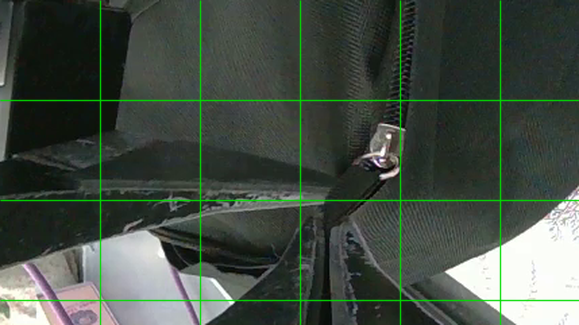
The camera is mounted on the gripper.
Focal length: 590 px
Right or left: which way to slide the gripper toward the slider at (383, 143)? right
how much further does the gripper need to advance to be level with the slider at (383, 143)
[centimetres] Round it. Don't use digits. two centimetres
